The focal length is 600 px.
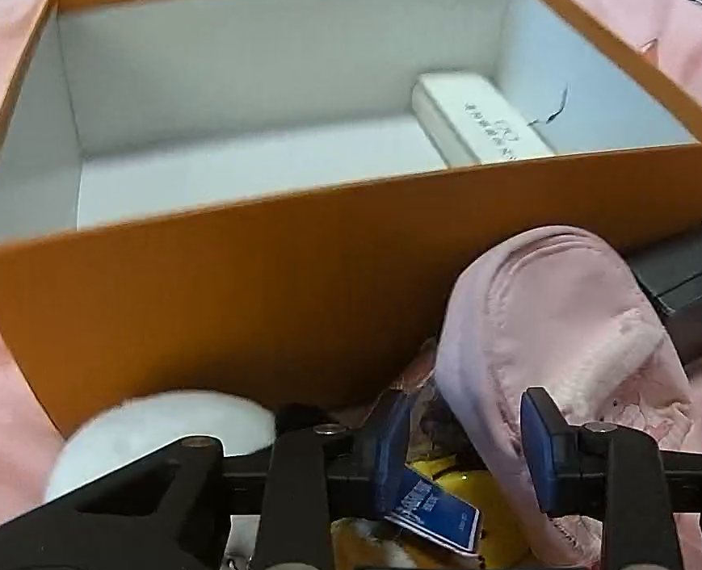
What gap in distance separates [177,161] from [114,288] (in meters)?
0.214

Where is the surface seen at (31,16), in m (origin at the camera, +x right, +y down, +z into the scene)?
(-0.295, -0.226, 0.442)

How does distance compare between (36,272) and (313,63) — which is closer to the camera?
(36,272)

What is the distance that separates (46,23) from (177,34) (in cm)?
8.4

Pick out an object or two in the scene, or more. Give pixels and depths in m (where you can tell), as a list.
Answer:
- blue card (431,517): 0.165 m
- panda plush (169,432)
- pink pouch (549,335): 0.161 m
- orange box (225,303): 0.193 m
- dark grey box (695,262): 0.236 m
- small white box (481,121): 0.366 m

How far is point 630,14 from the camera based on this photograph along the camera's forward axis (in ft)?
1.404

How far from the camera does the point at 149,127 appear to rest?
1.217 ft

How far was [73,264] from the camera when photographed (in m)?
0.165

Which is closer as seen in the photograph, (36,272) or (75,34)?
(36,272)

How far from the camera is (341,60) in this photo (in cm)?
37.7

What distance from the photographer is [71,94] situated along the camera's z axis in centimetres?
33.3

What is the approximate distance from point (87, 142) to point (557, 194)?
301 millimetres

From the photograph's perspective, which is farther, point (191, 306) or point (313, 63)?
point (313, 63)

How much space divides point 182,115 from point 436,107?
16.8 cm

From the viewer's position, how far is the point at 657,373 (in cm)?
17.4

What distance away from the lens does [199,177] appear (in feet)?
1.184

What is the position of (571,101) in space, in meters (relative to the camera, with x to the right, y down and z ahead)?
(0.131, -0.112, 0.335)

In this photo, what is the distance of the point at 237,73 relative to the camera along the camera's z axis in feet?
1.189
